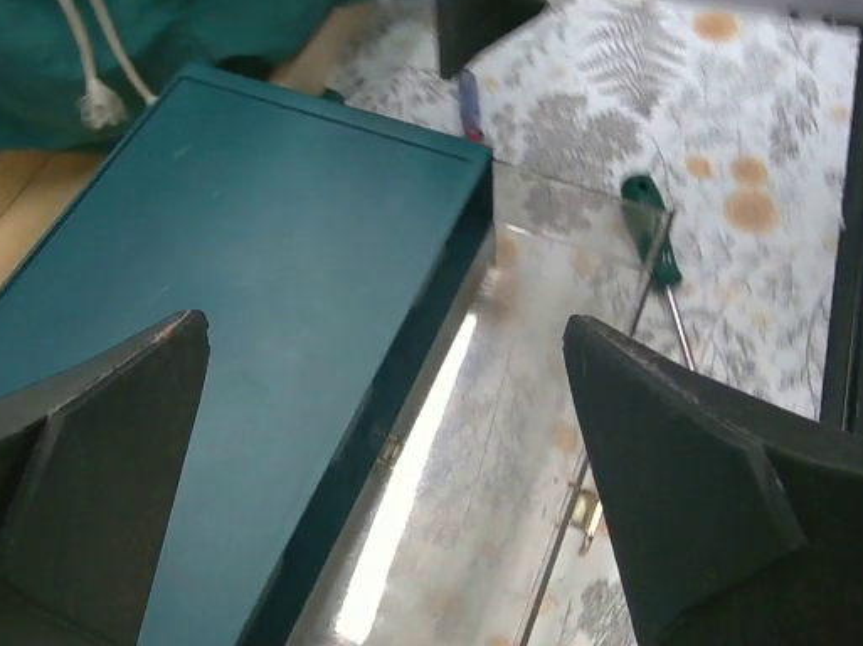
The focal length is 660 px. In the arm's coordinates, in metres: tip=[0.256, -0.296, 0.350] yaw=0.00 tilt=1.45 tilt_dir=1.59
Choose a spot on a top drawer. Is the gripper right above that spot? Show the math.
Top drawer: at (539, 394)
Where the gripper would land: (459, 553)
Offset right in the image ≈ 0.062 m
Offset up in the image ≈ 0.104 m
Image right, in the arm's axes = (cos(yaw), sin(yaw)) = (cos(0.00), sin(0.00)) = (1.000, 0.000)
Image up, in the arm's axes = (-sin(yaw), cos(yaw)) = (0.000, 1.000)
Move = offset right · image right + offset up · image up = 0.062 · (1.000, 0.000) + 0.104 · (0.000, 1.000) = (0.062, 0.104) m
Goal = tip + move = (0.256, -0.296) + (0.062, 0.104) = (0.318, -0.192) m
Distance to move = √(0.062² + 0.104²) = 0.121 m
Lined up (within 0.02 m)? 0.121 ≥ 0.02, so no
